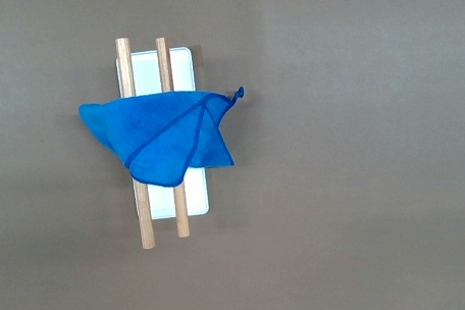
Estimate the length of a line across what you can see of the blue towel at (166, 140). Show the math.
True span ≈ 10.6 cm
Opposite edges: (160, 93), (172, 186)
Span in pixels = √((172 − 160)² + (186 − 93)²) = 94 px
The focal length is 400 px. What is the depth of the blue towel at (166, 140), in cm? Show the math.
Depth = focal length × true span / span in pixels = 400 × 10.6 / 94 = 45.1 cm
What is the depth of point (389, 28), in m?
0.54
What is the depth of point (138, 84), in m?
0.56
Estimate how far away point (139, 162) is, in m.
0.44
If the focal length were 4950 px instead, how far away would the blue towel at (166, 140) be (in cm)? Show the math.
Depth = focal length × true span / span in pixels = 4950 × 10.6 / 94 = 558.2 cm
